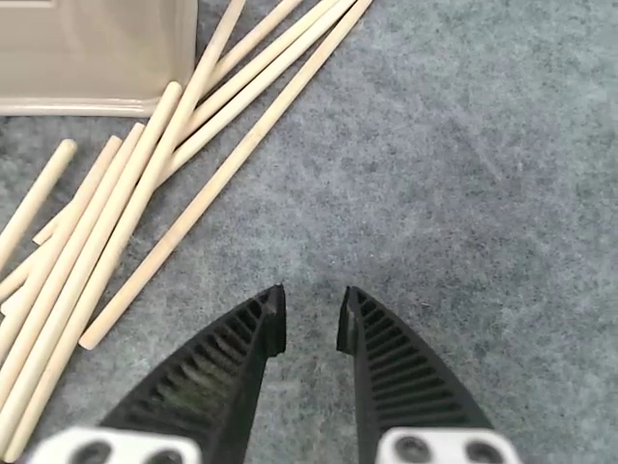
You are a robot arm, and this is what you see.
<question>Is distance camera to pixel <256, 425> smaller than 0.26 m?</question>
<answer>yes</answer>
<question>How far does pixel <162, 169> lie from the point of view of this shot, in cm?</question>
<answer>16.8</answer>
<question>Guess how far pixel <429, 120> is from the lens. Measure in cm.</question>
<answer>18.8</answer>
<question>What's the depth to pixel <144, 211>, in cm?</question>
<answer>16.9</answer>
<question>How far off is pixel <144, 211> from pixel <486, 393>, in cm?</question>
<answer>14.4</answer>
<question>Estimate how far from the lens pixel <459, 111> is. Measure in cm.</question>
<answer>19.0</answer>
